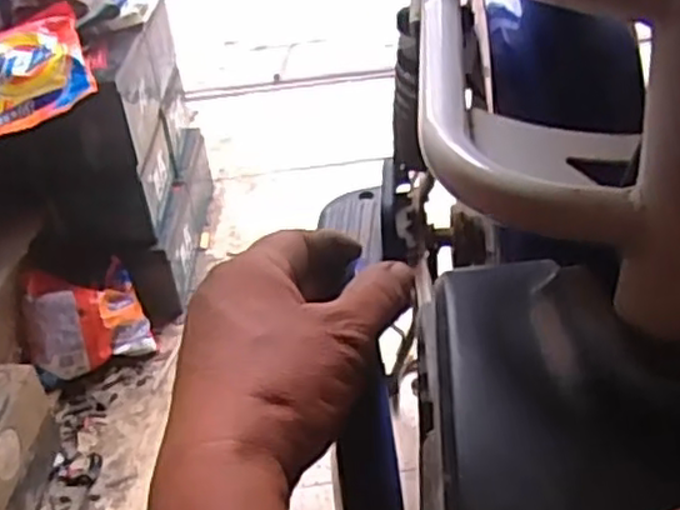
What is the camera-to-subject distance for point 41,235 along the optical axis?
2.875 ft

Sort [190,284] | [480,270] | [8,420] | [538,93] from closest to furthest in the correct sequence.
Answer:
[480,270]
[538,93]
[8,420]
[190,284]

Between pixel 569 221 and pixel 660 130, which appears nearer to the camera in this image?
pixel 660 130

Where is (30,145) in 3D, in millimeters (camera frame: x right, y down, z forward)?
(-323, -114, 849)

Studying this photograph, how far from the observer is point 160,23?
1011 mm

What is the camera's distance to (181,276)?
997mm

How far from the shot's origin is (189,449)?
0.873ft

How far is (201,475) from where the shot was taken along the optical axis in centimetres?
25.6

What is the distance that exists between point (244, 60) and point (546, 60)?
1286 millimetres

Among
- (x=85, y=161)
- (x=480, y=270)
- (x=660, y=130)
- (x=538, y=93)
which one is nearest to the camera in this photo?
(x=660, y=130)

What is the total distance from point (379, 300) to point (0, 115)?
0.569 metres

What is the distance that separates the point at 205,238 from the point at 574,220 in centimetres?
83.4

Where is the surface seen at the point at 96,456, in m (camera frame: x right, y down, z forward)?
(-0.240, 0.199, 0.797)

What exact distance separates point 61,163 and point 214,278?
0.605 metres

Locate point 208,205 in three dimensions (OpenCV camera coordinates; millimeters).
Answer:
(-191, -71, 1168)

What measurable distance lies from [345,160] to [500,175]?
953 mm

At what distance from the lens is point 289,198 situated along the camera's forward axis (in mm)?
1182

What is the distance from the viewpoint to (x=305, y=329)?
0.311 meters

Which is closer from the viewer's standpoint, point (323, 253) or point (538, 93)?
point (323, 253)

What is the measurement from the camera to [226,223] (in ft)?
3.679

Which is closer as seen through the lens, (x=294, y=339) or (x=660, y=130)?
(x=660, y=130)

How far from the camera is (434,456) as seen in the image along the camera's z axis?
0.318m

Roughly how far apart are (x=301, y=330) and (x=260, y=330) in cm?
1.6
